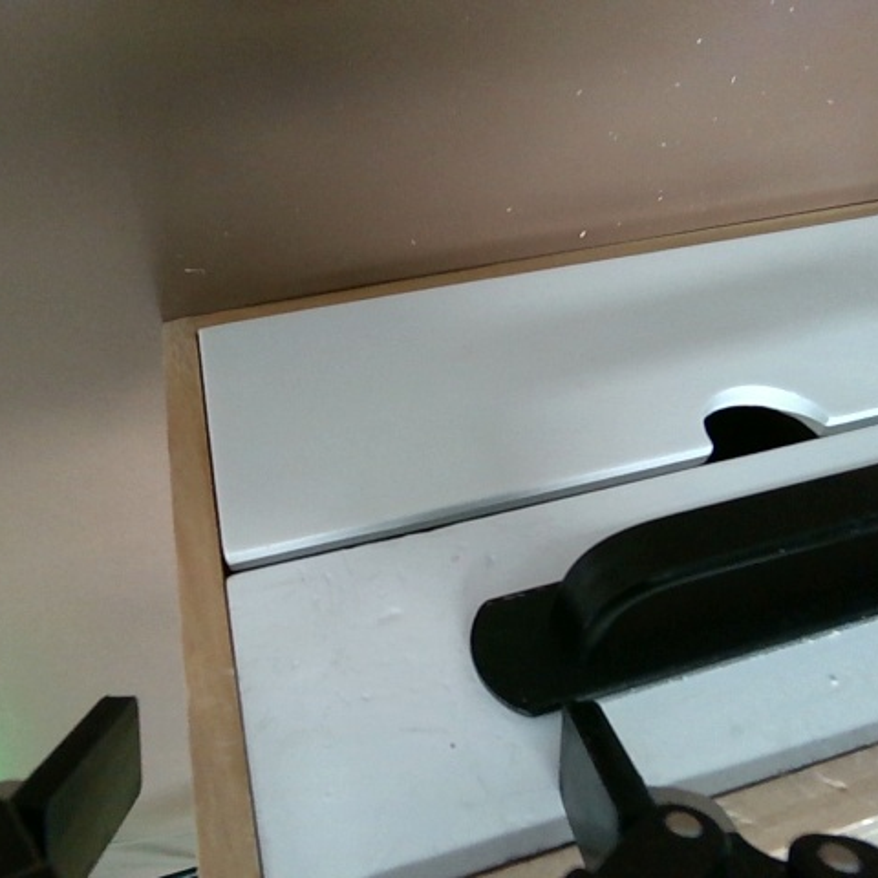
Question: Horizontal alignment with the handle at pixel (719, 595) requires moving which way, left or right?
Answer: right

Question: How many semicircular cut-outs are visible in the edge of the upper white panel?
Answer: One

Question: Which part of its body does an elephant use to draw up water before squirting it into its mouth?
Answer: Its trunk

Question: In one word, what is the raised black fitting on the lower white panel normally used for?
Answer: Gripping

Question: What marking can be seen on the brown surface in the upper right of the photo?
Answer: It is dotted with small, pale specks.

